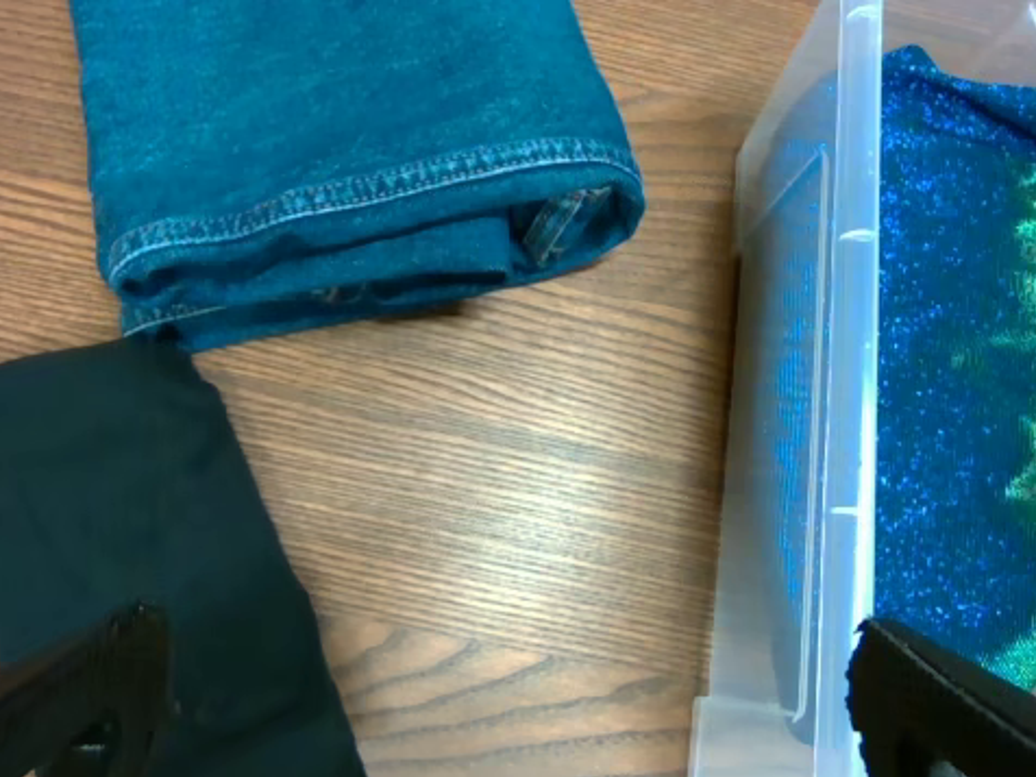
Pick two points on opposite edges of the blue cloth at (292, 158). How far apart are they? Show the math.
Actual size ≈ 20.2 cm
Opposite edges: (90, 180), (620, 124)
Apparent size = sqrt((620 - 90)^2 + (180 - 124)^2) = 533 px
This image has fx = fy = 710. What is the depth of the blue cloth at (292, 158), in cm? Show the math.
Distance = focal length * actual size / apparent size = 710 * 20.2 / 533 = 26.9 cm
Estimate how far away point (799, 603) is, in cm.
20.6
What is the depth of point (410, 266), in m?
0.27
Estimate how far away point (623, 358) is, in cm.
32.6
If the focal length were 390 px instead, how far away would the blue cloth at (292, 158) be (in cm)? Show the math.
Distance = focal length * actual size / apparent size = 390 * 20.2 / 533 = 14.8 cm
